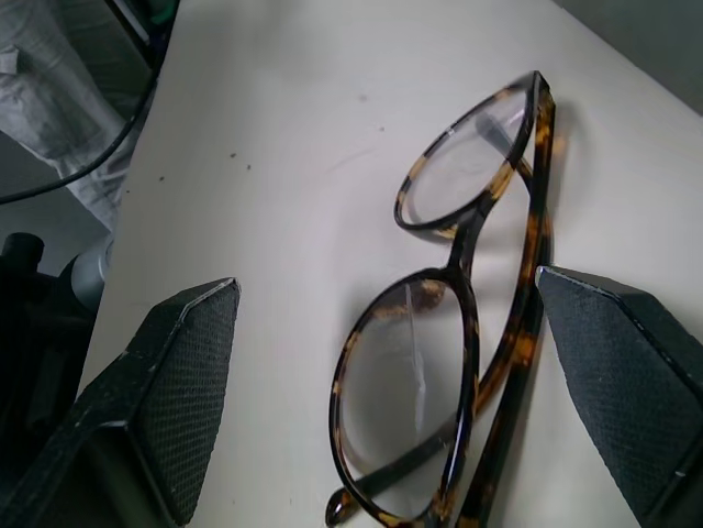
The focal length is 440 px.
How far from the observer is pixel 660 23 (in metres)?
0.124

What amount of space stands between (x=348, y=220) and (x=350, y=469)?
80mm

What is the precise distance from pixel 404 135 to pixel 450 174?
0.029m

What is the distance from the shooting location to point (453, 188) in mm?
142

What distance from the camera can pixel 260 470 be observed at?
4.58 inches

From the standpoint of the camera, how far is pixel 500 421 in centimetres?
9.8

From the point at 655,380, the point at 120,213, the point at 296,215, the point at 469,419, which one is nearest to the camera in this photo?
the point at 655,380

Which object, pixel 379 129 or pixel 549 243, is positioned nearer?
pixel 549 243

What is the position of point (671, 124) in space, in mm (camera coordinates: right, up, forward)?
(95, 40, 126)

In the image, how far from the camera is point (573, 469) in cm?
9.1

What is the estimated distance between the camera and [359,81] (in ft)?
0.632

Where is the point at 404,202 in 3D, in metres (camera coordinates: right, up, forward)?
(0.020, 0.020, 0.147)

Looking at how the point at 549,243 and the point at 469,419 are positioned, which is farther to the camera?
the point at 549,243

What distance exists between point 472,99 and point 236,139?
0.350ft

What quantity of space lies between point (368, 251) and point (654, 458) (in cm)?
9.3

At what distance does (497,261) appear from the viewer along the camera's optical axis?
0.404 feet

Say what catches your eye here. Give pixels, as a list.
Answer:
- glasses [461,330]

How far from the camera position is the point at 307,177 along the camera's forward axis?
0.172 meters
